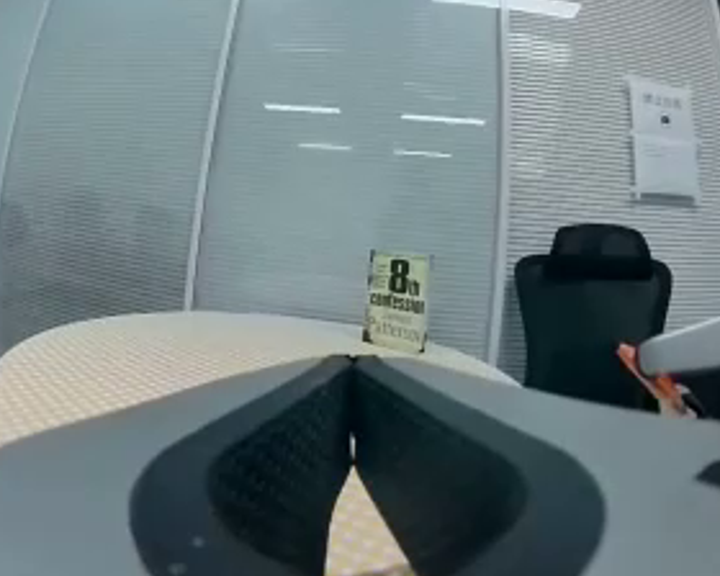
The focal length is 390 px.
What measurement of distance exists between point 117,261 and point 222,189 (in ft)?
1.728

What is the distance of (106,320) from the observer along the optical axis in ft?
2.937

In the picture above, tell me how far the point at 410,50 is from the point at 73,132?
57.78 inches

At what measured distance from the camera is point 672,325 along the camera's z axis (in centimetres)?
136.6

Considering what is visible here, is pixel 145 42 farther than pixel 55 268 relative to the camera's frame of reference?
No

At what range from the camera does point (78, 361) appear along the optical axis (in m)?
0.628

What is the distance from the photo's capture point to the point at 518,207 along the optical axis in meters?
1.318

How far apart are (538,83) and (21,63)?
2.386 metres

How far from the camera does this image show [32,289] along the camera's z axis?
4.627ft

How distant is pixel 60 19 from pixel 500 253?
7.357 feet

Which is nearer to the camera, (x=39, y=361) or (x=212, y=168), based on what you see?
(x=39, y=361)

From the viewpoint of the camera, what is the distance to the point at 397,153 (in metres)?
1.304

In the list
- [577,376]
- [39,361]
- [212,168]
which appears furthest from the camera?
[212,168]

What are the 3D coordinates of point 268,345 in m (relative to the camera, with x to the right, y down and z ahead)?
(-0.214, 0.142, 0.936)

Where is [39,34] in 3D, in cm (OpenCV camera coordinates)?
(-159.1, -112.6, 125.6)

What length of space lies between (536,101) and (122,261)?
1.709m

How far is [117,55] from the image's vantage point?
1.269 meters

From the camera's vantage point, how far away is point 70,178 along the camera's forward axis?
1.343m

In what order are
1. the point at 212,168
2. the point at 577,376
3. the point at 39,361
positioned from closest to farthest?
the point at 39,361 < the point at 577,376 < the point at 212,168

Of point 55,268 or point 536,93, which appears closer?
point 536,93

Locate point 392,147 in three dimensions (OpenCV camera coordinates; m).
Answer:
(0.119, -0.488, 1.302)

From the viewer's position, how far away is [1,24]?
1248 millimetres

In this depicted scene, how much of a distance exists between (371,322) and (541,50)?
120.6 centimetres
